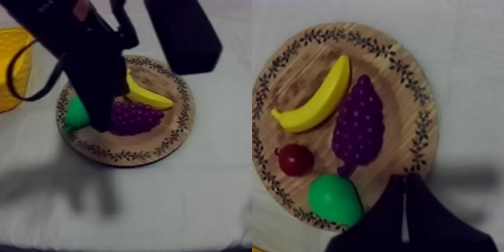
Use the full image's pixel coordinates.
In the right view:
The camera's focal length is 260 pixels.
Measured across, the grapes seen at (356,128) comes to 0.067 meters.
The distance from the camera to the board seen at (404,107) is 0.362 meters.
